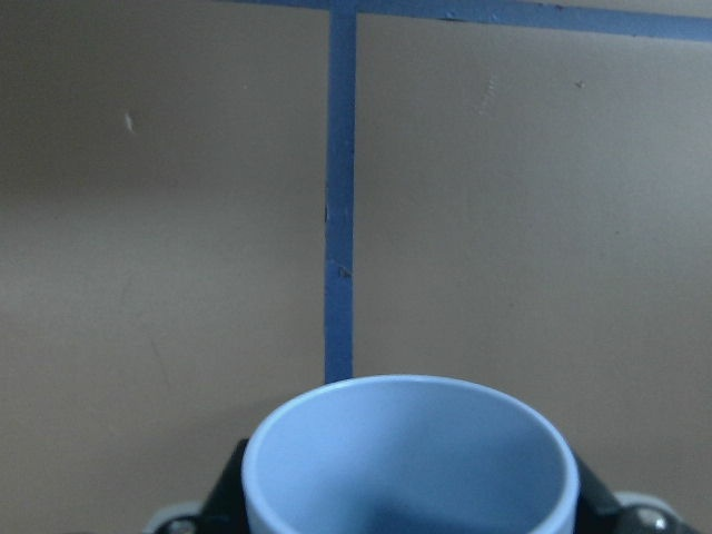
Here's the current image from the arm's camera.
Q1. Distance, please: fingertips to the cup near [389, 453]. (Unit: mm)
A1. Approximately 9 millimeters.

